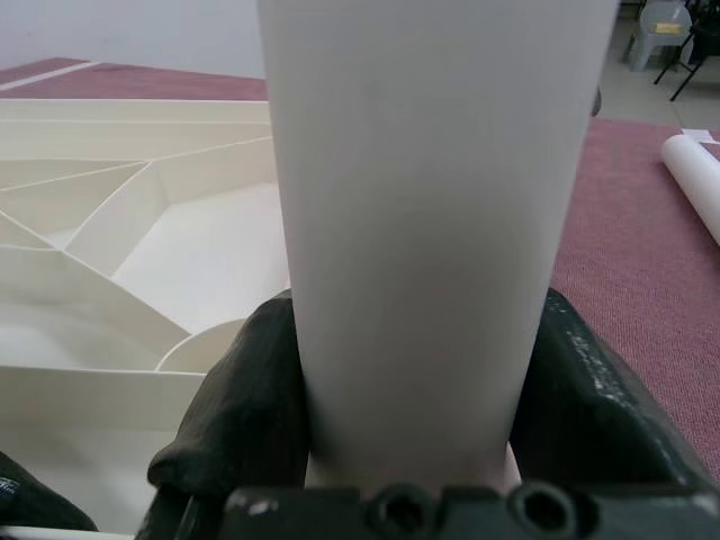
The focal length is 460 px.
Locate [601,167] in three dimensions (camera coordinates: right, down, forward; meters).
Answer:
(0.194, -0.079, 0.371)

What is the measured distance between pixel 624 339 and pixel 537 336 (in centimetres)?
16.7

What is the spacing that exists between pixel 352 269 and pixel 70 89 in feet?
1.98

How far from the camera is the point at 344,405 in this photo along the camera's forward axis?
0.211 feet

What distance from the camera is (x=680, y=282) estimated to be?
0.787ft

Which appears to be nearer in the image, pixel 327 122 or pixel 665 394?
pixel 327 122

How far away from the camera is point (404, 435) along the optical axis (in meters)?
0.07

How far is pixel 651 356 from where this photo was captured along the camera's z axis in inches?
7.74

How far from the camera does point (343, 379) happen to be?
62mm

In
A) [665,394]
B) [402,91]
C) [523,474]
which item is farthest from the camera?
[665,394]

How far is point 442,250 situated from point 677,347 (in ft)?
0.65

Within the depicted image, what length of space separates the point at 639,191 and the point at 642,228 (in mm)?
62

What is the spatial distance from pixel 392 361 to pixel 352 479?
0.03 metres

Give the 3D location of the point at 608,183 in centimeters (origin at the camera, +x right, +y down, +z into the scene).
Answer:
(18.4, -6.1, 34.3)

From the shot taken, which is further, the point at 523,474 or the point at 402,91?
the point at 523,474

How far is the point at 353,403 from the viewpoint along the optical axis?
6.4 cm

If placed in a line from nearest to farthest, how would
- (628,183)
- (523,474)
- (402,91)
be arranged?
1. (402,91)
2. (523,474)
3. (628,183)

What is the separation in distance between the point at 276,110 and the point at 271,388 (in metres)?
0.04

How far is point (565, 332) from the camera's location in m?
0.07

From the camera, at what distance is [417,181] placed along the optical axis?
52 mm

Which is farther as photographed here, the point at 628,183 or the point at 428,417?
the point at 628,183

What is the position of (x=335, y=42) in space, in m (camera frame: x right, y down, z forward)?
(-0.003, -0.024, 0.050)

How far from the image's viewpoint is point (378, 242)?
5.4 cm
